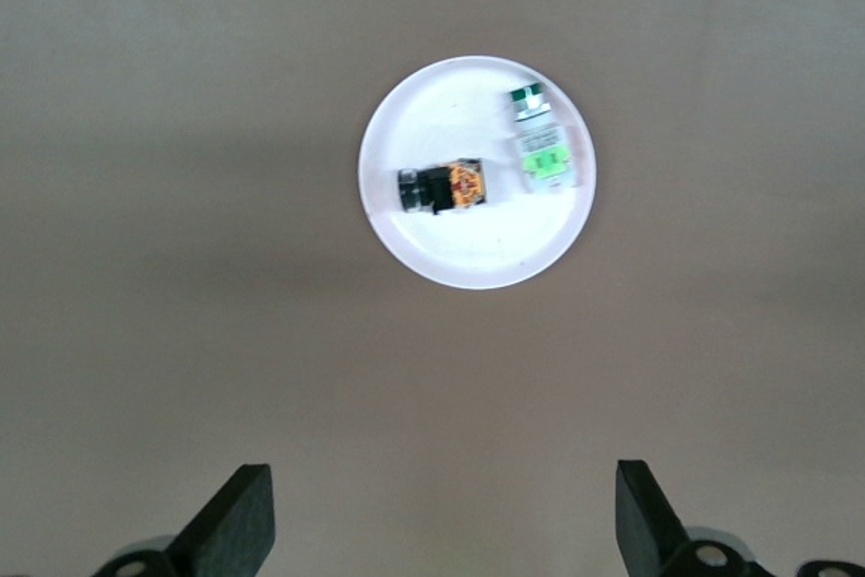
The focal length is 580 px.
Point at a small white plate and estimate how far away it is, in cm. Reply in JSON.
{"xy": [464, 248], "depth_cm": 49.1}
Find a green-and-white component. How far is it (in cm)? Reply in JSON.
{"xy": [542, 146], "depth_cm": 43.6}
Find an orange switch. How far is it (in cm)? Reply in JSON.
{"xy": [446, 188], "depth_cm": 44.8}
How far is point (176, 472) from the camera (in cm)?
57.3
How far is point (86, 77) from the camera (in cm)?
45.7
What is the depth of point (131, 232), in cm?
49.6
